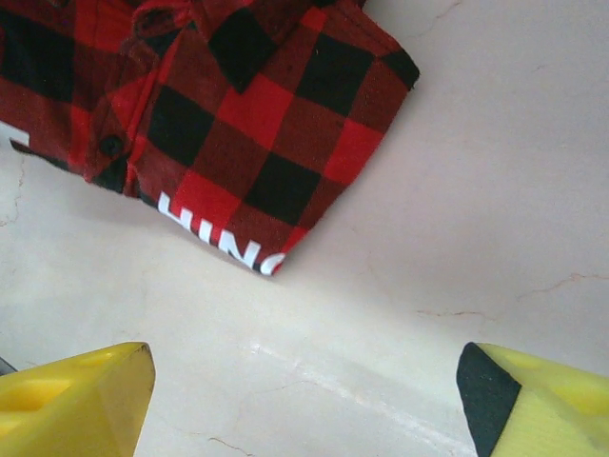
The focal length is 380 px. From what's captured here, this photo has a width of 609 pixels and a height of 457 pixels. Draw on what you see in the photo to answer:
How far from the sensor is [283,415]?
0.260 metres

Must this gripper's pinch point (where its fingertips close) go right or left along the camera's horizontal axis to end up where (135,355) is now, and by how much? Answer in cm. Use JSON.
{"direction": "left", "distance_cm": 4.0}

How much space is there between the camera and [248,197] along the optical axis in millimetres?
228

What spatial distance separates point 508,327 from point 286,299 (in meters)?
0.136

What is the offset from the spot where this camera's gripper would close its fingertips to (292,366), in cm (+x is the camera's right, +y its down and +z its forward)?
(-0.8, 6.1, 16.3)

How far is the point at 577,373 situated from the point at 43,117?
0.260 m

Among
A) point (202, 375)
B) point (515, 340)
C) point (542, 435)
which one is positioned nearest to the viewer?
point (542, 435)

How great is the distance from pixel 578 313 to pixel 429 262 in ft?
0.250

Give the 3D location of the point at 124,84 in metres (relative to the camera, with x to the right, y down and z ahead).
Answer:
(-0.107, -0.086, 0.221)

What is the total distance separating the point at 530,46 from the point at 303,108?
0.126 metres

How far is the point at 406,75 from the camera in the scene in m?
0.208

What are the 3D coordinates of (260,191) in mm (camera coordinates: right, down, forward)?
(-26, -22, 227)

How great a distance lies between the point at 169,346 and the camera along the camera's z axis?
305 mm

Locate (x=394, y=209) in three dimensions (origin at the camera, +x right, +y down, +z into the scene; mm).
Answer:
(56, -11, 228)

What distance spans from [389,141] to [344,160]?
0.034m

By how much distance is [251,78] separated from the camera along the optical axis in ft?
0.699

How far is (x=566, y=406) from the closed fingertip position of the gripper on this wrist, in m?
0.054

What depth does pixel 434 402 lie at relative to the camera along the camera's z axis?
0.712 feet

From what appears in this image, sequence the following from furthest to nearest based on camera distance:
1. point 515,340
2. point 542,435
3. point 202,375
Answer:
point 202,375 > point 515,340 > point 542,435

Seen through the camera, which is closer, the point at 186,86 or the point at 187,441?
the point at 186,86

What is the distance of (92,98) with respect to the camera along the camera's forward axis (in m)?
0.222

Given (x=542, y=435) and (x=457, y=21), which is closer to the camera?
(x=542, y=435)

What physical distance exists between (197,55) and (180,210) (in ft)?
0.303

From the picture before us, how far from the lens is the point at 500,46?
0.204 metres

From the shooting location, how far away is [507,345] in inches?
7.93

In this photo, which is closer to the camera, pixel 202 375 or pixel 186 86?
pixel 186 86

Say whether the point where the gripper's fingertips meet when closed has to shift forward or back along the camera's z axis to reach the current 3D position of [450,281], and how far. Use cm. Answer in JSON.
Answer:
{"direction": "forward", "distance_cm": 12.0}
